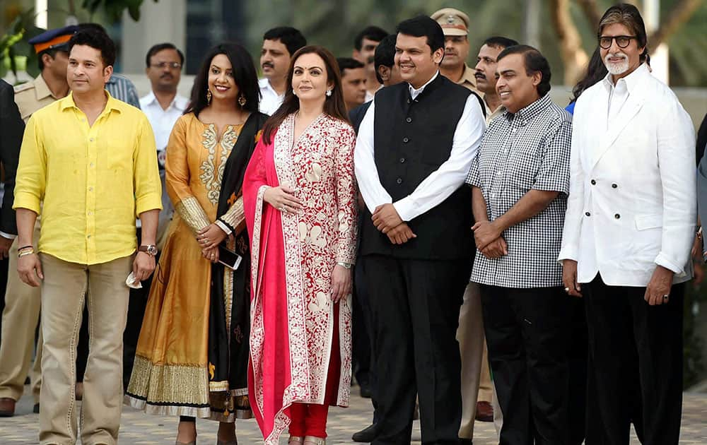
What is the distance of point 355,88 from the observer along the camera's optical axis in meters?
17.2

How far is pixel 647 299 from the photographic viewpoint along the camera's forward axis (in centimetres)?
1116

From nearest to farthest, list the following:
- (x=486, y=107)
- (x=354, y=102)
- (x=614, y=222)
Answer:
(x=614, y=222), (x=486, y=107), (x=354, y=102)

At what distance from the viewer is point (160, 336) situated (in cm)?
1300

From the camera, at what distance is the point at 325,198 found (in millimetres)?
12719

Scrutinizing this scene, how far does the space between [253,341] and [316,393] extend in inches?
15.6

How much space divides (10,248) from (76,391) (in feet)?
4.20

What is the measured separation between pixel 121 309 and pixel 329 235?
1075mm

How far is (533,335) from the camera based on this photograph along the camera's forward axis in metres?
12.0

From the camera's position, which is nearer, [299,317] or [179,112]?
[299,317]

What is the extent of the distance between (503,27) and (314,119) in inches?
2484

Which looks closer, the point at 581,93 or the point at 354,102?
the point at 581,93

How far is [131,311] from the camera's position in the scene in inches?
653

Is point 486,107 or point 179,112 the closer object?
point 486,107

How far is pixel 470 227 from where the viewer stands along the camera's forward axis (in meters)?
12.6

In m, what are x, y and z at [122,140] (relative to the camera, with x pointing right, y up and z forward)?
(-1.11, 0.40, 12.52)

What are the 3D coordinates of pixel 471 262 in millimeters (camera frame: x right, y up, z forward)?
(572, -194, 12672)

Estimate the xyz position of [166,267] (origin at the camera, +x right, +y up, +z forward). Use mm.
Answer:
(-944, -227, 13156)

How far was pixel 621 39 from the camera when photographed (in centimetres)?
1150

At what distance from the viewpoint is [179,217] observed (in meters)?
13.1

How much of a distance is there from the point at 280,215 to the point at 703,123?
2085 mm

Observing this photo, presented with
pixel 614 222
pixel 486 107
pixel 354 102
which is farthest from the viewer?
pixel 354 102

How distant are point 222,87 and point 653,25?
27.7 meters
